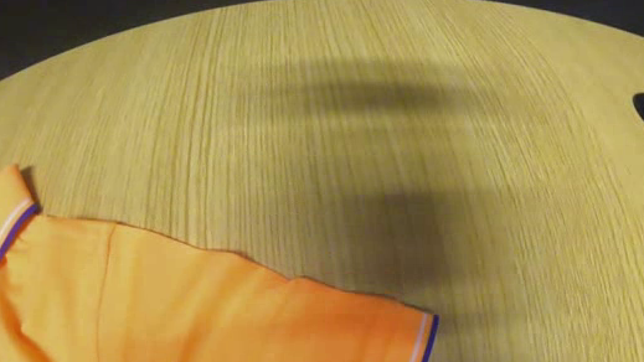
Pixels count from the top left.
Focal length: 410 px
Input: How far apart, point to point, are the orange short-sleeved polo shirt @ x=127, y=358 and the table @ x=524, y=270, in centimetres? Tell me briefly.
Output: roughly 16.9 centimetres
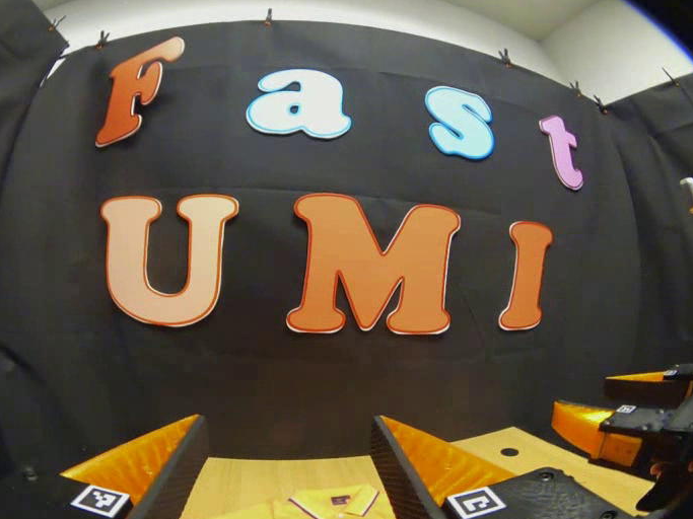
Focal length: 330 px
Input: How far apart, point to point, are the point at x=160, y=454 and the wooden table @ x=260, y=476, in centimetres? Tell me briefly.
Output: roughly 67.9 centimetres
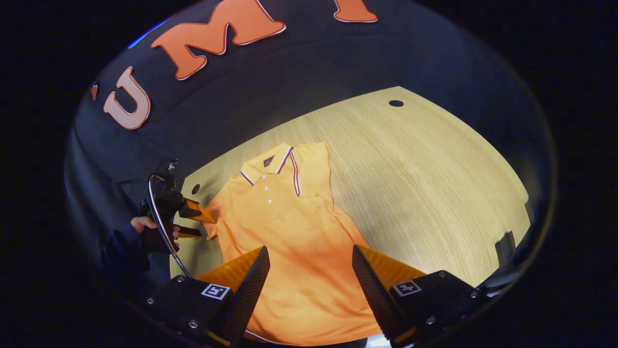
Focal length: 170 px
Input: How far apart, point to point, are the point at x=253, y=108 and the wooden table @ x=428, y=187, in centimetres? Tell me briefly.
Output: roughly 57.8 centimetres
